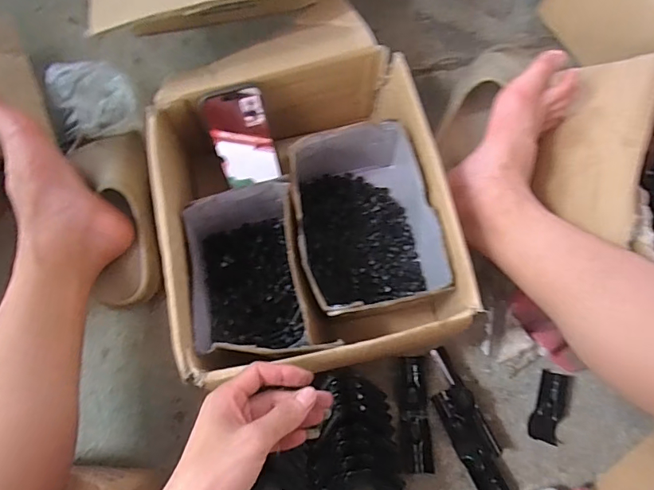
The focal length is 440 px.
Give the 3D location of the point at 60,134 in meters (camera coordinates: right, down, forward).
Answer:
(-0.365, -0.152, 0.602)

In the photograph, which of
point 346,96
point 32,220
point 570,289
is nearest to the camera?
point 570,289

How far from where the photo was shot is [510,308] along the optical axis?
54.9 cm

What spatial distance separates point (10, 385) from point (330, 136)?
0.409 m

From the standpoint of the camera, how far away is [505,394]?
1.760 ft

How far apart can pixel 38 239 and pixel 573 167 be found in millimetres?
596

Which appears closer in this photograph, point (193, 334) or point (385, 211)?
point (193, 334)

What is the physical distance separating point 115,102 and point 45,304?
0.264 metres

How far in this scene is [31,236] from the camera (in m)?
0.466

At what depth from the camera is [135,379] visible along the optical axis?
0.542 m

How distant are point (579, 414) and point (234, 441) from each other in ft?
1.417

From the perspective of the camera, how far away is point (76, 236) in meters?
0.483

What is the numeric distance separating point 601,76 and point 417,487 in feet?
1.767

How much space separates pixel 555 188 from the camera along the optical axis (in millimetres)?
530

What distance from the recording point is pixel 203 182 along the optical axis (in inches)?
23.57

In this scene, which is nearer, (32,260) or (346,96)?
(32,260)

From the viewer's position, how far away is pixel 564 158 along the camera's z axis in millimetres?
531

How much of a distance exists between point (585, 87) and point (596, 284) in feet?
0.962

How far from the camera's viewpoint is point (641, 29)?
0.587 meters

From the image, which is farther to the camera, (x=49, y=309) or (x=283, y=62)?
(x=283, y=62)

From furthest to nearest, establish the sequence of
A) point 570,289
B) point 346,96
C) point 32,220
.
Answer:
point 346,96, point 32,220, point 570,289

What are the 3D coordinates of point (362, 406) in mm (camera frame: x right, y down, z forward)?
(38, 175, 476)

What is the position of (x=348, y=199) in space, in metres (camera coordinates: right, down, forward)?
(0.028, -0.060, 0.587)
